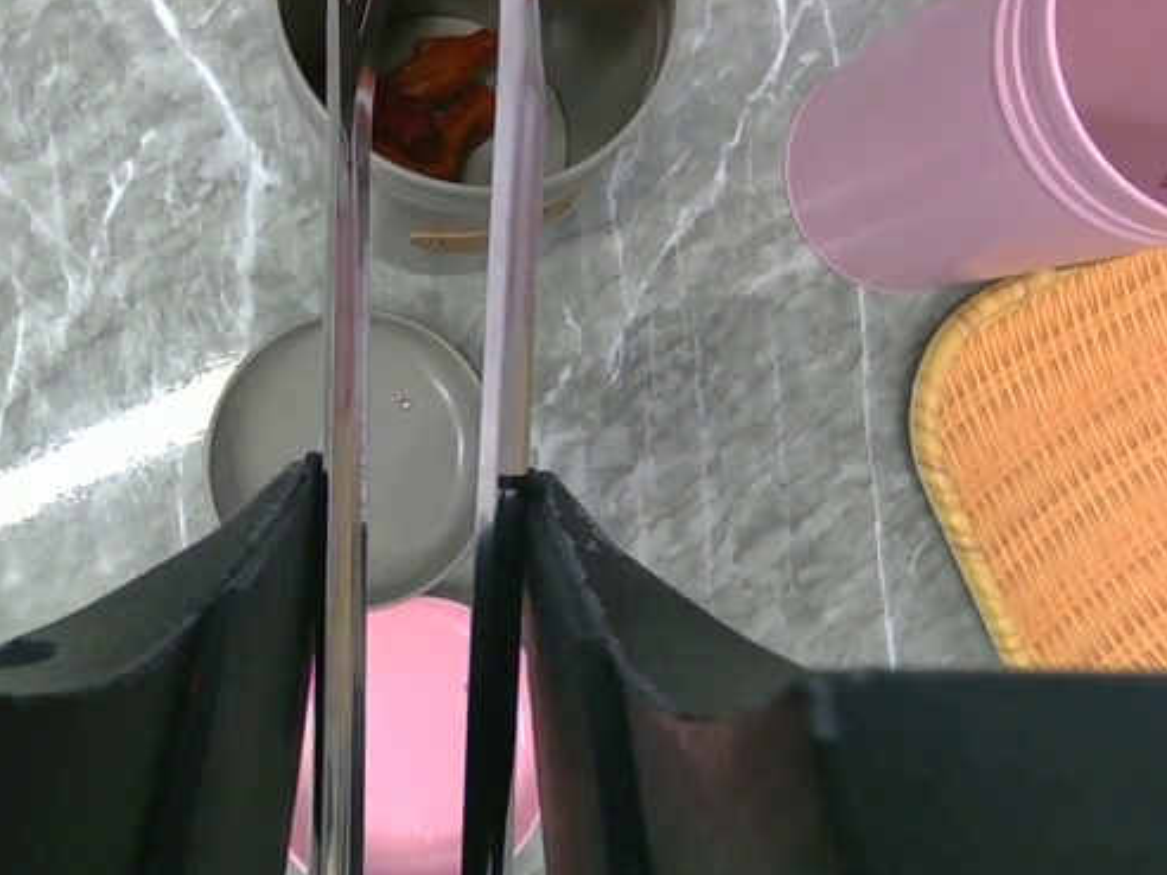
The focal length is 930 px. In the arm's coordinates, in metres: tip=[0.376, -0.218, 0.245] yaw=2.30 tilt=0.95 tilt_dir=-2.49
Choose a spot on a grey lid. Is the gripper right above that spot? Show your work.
Grey lid: pixel (423, 399)
Where the gripper would land: (386, 456)
Gap right in the picture ≈ 0.014 m
Gap up in the picture ≈ 0.022 m
Picture right, in the arm's axes = (cos(yaw), sin(yaw)) = (cos(2.30), sin(2.30)) = (-0.666, 0.746)
Picture up, in the arm's axes = (-sin(yaw), cos(yaw)) = (-0.746, -0.666)
Move = gap right * picture right + gap up * picture up = 0.014 * (-0.666, 0.746) + 0.022 * (-0.746, -0.666) = (-0.026, -0.004) m
Target = tip + move = (0.376, -0.218) + (-0.026, -0.004) = (0.350, -0.222) m
Distance to move = sqrt((-0.026)^2 + (-0.004)^2) = 0.026 m
Lined up (within 0.02 m)? 0.026 >= 0.02, so no
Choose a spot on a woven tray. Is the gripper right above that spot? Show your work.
Woven tray: pixel (1070, 387)
Where the gripper would land: (386, 456)
Gap right in the picture ≈ 0.292 m
Gap up in the picture ≈ 0.033 m
Picture right, in the arm's axes = (cos(yaw), sin(yaw)) = (cos(2.30), sin(2.30)) = (-0.666, 0.746)
Picture up, in the arm's axes = (-sin(yaw), cos(yaw)) = (-0.746, -0.666)
Move = gap right * picture right + gap up * picture up = 0.292 * (-0.666, 0.746) + 0.033 * (-0.746, -0.666) = (-0.219, 0.196) m
Target = tip + move = (0.376, -0.218) + (-0.219, 0.196) = (0.157, -0.022) m
Distance to move = sqrt((-0.219)^2 + 0.196^2) = 0.294 m
Lined up (within 0.02 m)? 0.294 >= 0.02, so no
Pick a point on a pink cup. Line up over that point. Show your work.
Pink cup: pixel (1032, 126)
Where the gripper would land: (386, 456)
Gap right in the picture ≈ 0.171 m
Gap up in the picture ≈ 0.095 m
Picture right, in the arm's axes = (cos(yaw), sin(yaw)) = (cos(2.30), sin(2.30)) = (-0.666, 0.746)
Picture up, in the arm's axes = (-sin(yaw), cos(yaw)) = (-0.746, -0.666)
Move = gap right * picture right + gap up * picture up = 0.171 * (-0.666, 0.746) + 0.095 * (-0.746, -0.666) = (-0.185, 0.064) m
Target = tip + move = (0.376, -0.218) + (-0.185, 0.064) = (0.191, -0.154) m
Distance to move = sqrt((-0.185)^2 + 0.064^2) = 0.196 m
Lined up before the move (within 0.02 m)? 0.196 >= 0.02, so no
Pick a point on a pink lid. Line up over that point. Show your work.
Pink lid: pixel (416, 641)
Where the gripper would land: (386, 456)
Gap right in the picture ≈ 0.013 m
Gap up in the picture ≈ -0.074 m
Picture right, in the arm's axes = (cos(yaw), sin(yaw)) = (cos(2.30), sin(2.30)) = (-0.666, 0.746)
Picture up, in the arm's axes = (-sin(yaw), cos(yaw)) = (-0.746, -0.666)
Move = gap right * picture right + gap up * picture up = 0.013 * (-0.666, 0.746) + (-0.074) * (-0.746, -0.666) = (0.047, 0.059) m
Target = tip + move = (0.376, -0.218) + (0.047, 0.059) = (0.423, -0.159) m
Distance to move = sqrt(0.047^2 + 0.059^2) = 0.075 m
Lined up before the move (within 0.02 m)? 0.075 >= 0.02, so no
